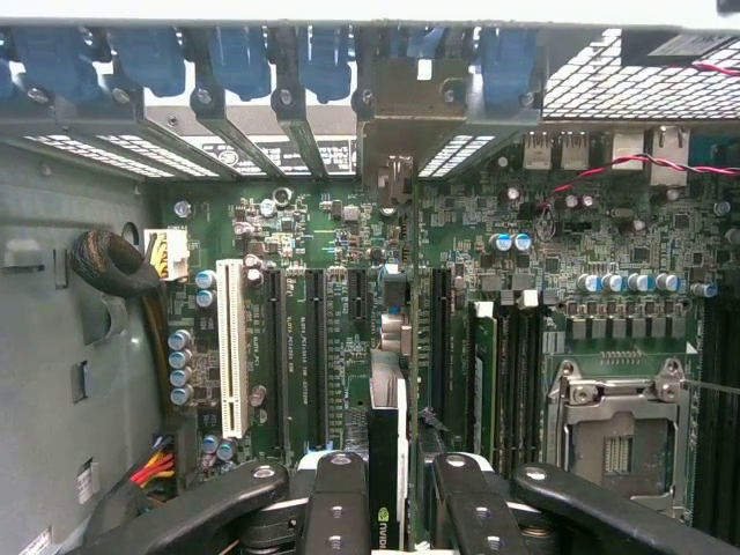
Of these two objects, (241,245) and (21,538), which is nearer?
(21,538)

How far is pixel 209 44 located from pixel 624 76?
0.400ft

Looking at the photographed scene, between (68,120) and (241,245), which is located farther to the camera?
(241,245)

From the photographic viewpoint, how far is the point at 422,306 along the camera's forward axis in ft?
0.744

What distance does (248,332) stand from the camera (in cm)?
22.7

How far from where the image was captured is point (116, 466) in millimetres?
191

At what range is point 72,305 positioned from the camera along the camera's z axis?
0.164 m

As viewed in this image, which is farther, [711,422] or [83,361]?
[711,422]

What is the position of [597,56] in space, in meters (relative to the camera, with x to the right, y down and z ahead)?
(0.062, -0.062, 0.123)

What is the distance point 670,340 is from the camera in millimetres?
235

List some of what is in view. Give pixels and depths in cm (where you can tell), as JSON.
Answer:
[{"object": "processor socket", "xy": [619, 434], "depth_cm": 23.6}, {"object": "gpu", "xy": [387, 348]}, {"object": "green motherboard", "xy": [290, 231], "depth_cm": 22.5}]

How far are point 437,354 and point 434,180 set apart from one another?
86 mm

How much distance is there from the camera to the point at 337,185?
0.224 meters

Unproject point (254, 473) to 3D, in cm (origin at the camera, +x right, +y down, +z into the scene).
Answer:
(-2.5, 4.2, 10.0)

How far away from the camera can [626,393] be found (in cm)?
23.2

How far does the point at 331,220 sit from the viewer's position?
225 millimetres

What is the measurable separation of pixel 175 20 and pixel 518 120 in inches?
3.25

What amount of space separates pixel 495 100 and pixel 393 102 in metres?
0.025
